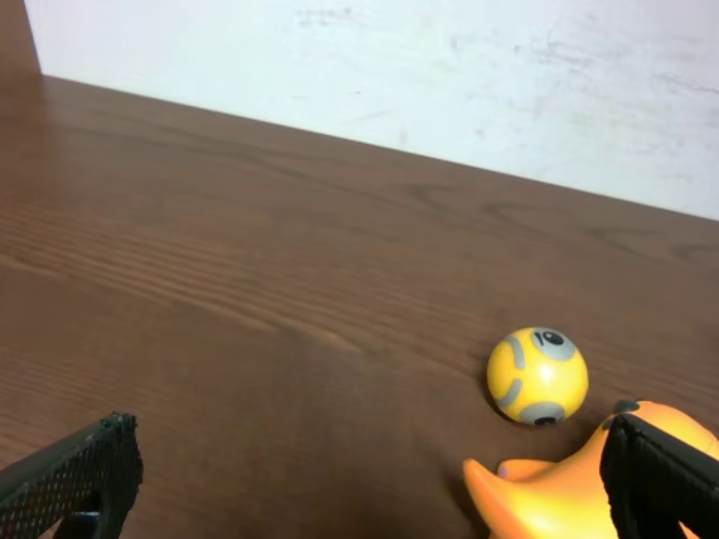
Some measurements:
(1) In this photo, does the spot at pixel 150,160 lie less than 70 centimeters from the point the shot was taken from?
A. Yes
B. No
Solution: A
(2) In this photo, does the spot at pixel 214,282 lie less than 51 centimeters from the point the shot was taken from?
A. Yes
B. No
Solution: A
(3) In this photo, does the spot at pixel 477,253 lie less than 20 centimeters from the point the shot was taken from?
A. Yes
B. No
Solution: B
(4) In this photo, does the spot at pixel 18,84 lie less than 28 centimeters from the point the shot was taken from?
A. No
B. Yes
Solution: A
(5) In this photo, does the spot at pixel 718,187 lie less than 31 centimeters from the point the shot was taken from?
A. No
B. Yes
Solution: A
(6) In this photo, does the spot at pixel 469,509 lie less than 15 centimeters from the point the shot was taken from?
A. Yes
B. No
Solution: B
